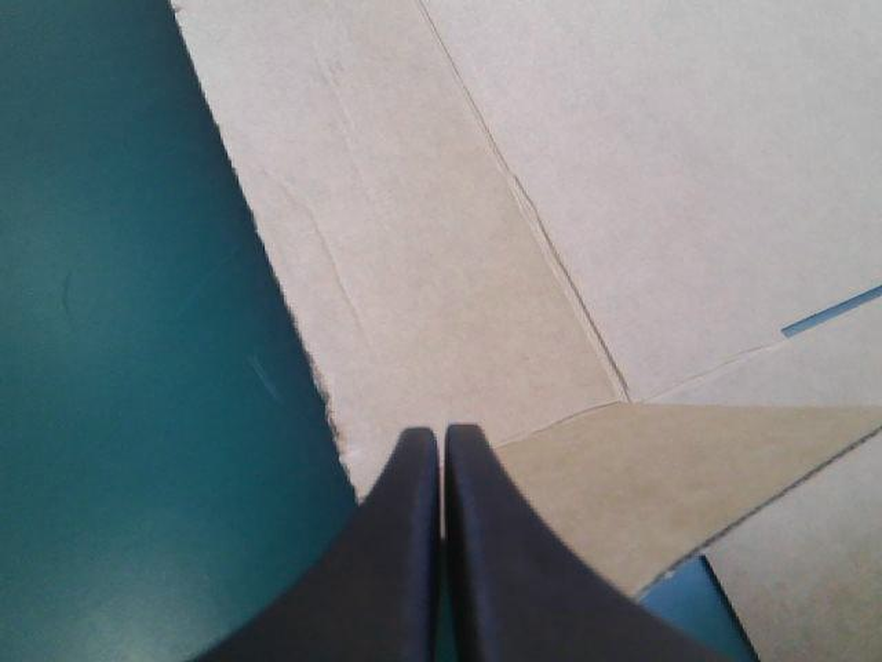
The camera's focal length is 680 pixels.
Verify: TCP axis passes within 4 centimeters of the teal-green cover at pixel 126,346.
No
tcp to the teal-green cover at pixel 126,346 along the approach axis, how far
9 centimeters
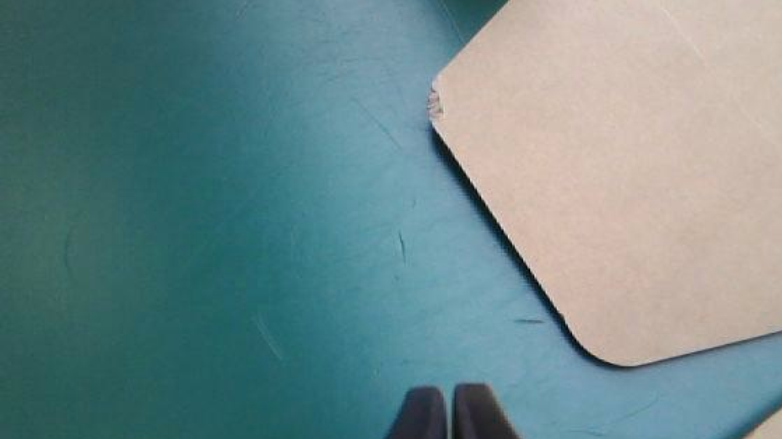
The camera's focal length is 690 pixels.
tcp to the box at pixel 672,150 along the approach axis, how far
12 centimeters
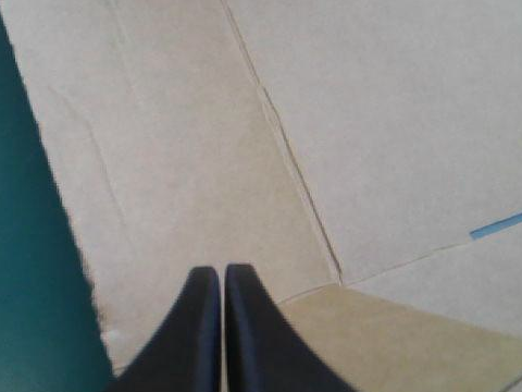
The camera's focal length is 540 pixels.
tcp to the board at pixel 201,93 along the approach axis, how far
11 centimeters
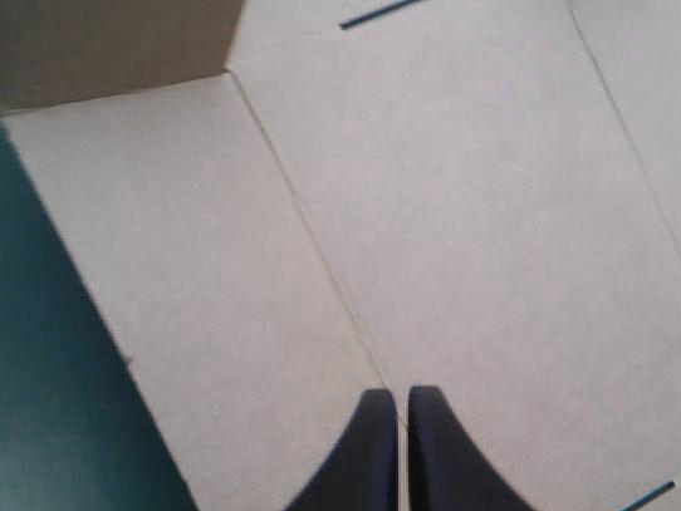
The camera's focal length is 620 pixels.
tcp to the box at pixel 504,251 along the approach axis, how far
19 centimeters
